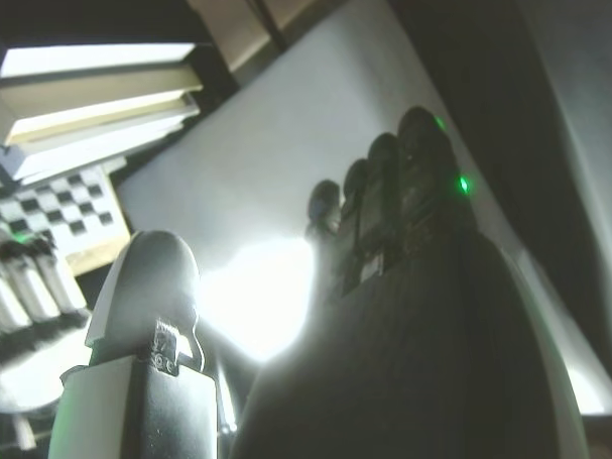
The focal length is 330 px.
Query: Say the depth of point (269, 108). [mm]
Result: 404
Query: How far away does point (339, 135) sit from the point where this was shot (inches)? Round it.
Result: 15
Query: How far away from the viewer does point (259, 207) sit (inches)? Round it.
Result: 19
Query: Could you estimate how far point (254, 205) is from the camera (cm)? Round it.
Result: 48
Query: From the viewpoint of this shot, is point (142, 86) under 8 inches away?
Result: No
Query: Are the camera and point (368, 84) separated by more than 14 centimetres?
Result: Yes
